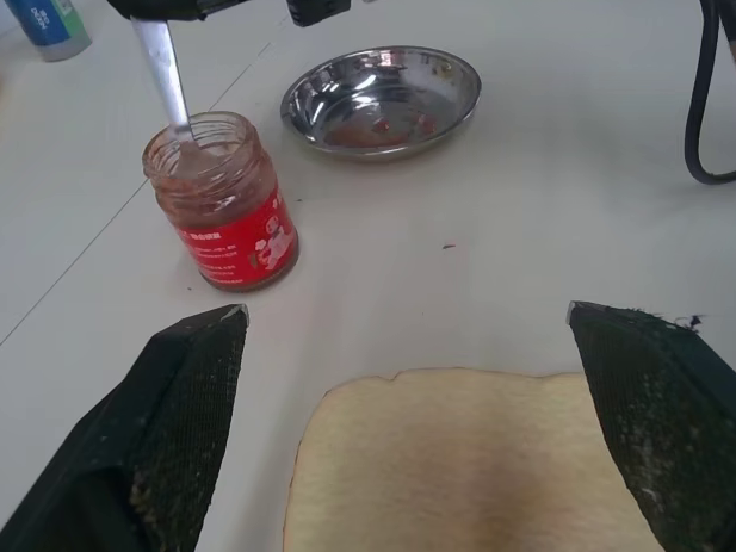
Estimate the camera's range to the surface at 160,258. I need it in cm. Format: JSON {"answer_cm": 28.5}
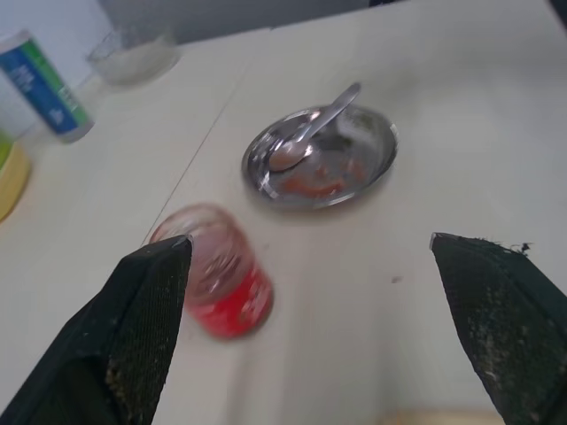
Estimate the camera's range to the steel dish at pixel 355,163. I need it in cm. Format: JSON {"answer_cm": 31.7}
